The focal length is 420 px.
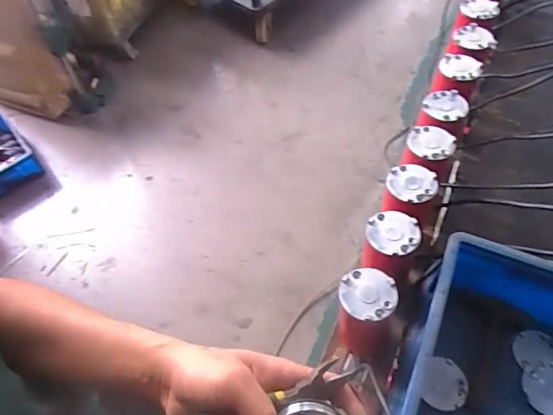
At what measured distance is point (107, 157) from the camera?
7.199 ft

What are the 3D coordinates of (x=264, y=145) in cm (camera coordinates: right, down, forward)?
(-6.2, -31.2, 211.9)

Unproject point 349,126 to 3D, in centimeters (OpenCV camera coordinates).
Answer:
(38.3, -42.6, 221.6)

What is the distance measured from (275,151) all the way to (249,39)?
2.764 ft

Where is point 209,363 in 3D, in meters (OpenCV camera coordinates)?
(-0.050, 0.117, 0.321)

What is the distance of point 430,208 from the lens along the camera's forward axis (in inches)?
32.41

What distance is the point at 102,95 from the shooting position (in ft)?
7.842

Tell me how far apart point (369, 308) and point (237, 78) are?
217.0cm

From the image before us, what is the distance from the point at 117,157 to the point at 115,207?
35.5cm

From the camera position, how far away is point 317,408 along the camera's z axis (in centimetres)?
30.8

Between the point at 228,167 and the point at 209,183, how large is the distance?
128 millimetres

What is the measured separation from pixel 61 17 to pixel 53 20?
0.144ft

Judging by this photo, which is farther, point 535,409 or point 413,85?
point 413,85

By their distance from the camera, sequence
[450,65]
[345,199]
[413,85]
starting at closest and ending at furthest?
[450,65] → [345,199] → [413,85]

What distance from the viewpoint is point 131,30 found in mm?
2487

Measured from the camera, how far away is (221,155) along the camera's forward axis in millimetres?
2104

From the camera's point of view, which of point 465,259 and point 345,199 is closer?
point 465,259

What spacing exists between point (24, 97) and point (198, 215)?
1.219 meters

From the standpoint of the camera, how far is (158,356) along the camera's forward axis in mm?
342

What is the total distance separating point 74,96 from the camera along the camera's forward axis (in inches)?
91.45

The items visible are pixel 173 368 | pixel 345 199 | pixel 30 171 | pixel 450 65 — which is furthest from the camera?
pixel 30 171

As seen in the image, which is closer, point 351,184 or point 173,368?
point 173,368

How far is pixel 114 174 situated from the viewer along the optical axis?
6.836 feet
